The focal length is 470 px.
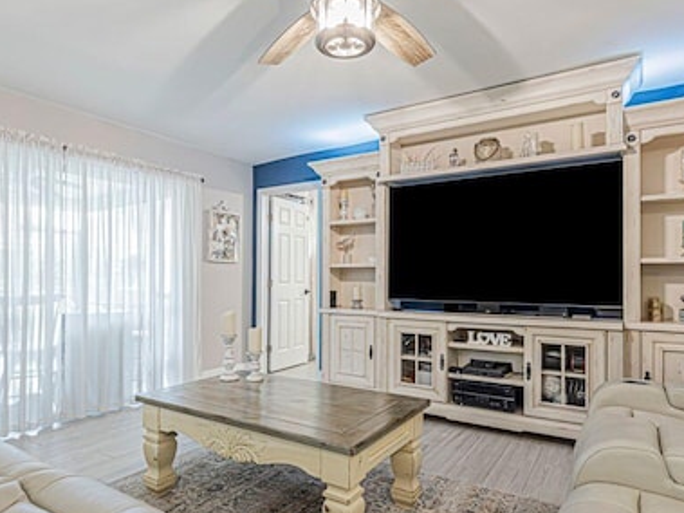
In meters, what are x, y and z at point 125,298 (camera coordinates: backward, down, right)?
(-4.03, 0.38, -1.92)

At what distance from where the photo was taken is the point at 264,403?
2.29m

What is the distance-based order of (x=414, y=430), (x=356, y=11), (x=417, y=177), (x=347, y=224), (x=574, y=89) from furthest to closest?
(x=347, y=224) → (x=417, y=177) → (x=574, y=89) → (x=414, y=430) → (x=356, y=11)

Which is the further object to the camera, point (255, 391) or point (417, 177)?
point (417, 177)

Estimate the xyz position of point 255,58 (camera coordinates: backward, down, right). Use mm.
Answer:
(-2939, -1211, -542)

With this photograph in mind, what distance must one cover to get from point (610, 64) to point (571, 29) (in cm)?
58

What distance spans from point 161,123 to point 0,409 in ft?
8.41

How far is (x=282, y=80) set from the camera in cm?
327

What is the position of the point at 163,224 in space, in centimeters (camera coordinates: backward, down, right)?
(-436, -28, -169)

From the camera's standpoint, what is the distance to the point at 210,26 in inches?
101

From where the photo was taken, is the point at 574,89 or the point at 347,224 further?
the point at 347,224

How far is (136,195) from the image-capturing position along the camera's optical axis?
4124mm

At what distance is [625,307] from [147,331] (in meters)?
3.83

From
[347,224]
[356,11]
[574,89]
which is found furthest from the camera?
[347,224]

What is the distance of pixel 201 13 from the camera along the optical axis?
2449mm

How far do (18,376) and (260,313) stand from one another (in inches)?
106

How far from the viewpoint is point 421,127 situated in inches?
152

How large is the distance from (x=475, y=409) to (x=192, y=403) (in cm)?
218

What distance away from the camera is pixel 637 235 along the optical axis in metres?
3.15

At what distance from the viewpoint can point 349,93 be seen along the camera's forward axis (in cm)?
354

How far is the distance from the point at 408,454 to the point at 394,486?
0.19m

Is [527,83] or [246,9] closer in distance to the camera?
[246,9]

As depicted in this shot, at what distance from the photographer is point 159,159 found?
445 cm
